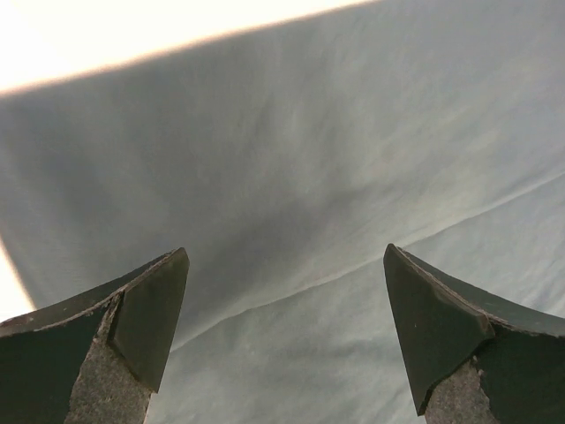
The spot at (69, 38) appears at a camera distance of 15 centimeters.
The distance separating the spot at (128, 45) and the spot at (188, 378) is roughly 17 centimeters.
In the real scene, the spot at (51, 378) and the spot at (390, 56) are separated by 21 centimeters, point to point.
